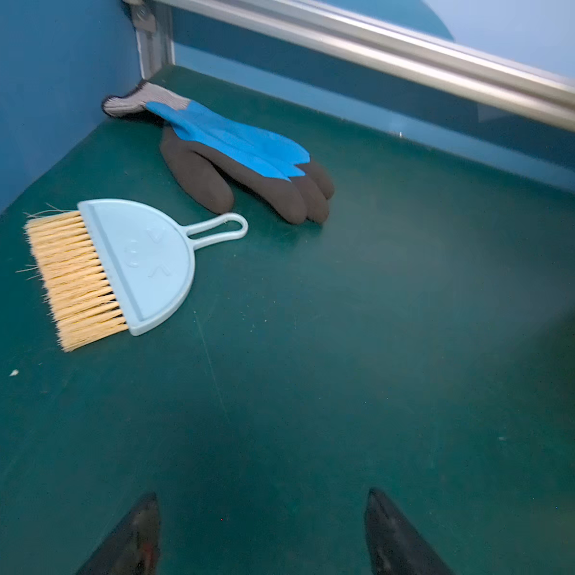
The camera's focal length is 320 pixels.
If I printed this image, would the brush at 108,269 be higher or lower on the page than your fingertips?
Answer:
Higher.
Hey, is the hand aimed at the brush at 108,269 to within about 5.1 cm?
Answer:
Nope.
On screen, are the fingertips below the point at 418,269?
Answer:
Yep.
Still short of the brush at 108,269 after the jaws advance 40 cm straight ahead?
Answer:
Nope.
